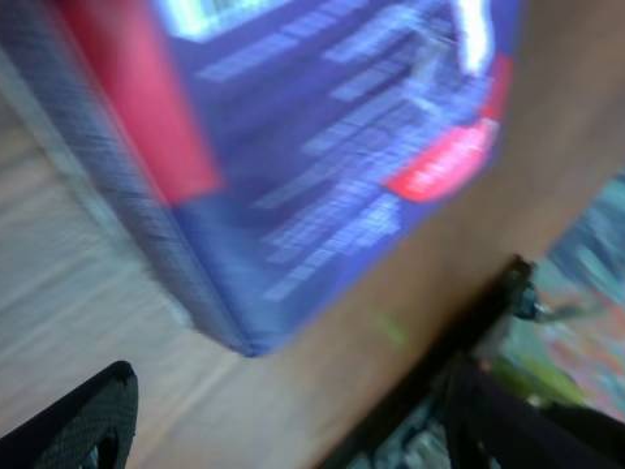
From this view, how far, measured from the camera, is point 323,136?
99 millimetres

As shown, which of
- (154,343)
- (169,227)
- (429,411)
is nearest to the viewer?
(169,227)

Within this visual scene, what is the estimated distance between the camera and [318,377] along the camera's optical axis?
274mm

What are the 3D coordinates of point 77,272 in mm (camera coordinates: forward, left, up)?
(132, 76, -12)

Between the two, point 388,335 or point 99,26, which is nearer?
point 99,26

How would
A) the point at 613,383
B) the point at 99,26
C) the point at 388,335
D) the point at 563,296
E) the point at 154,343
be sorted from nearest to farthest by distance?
the point at 99,26, the point at 154,343, the point at 388,335, the point at 563,296, the point at 613,383

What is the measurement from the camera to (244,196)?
0.090 m

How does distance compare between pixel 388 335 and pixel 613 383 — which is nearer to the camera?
pixel 388 335

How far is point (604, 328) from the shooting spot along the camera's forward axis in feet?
3.385

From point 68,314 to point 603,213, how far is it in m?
0.933

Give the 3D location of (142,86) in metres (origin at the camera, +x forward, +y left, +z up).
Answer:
(0.067, 0.028, 0.024)

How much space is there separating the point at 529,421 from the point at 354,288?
0.182 meters

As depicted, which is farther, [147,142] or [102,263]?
[102,263]

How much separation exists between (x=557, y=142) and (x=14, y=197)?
0.391 m

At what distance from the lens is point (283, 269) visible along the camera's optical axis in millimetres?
110

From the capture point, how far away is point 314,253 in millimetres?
116

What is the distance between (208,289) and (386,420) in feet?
1.027

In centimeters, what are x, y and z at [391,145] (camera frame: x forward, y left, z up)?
(11.8, -2.1, 2.5)

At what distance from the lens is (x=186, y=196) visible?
8.1 centimetres

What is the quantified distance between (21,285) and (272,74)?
101 mm

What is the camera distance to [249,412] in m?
0.240

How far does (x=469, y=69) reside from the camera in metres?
0.126

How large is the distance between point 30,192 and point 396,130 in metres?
0.102
